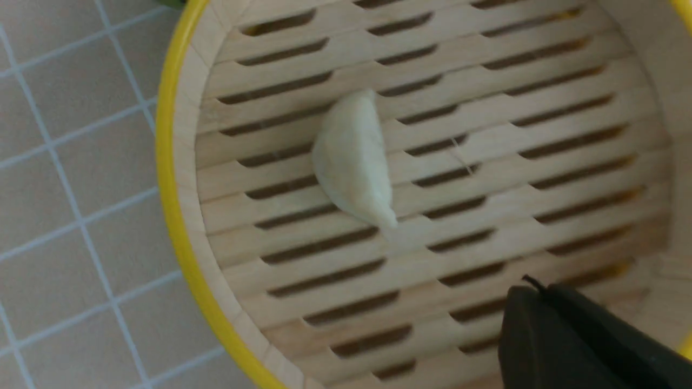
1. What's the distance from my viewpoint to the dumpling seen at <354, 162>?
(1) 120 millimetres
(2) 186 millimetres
(2) 186 millimetres
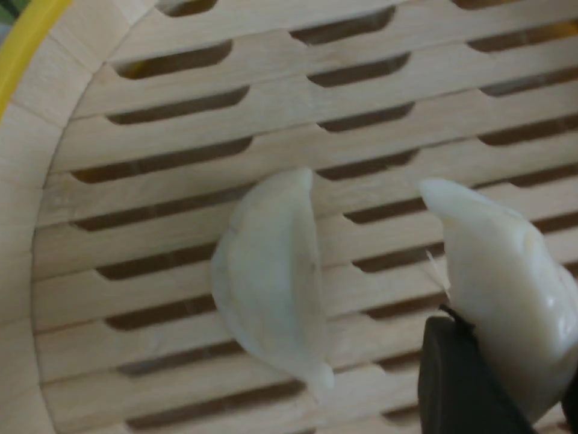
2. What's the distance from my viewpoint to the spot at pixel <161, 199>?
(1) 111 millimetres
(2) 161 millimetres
(2) 161 millimetres
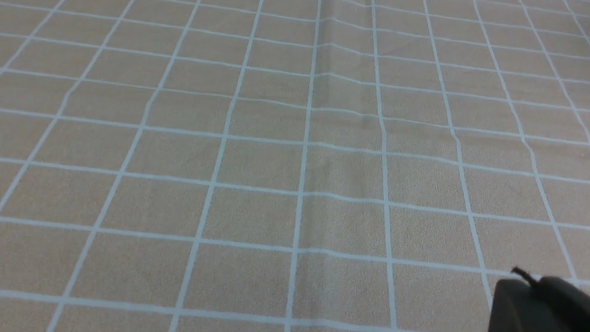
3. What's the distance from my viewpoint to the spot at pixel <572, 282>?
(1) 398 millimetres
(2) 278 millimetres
(2) 278 millimetres
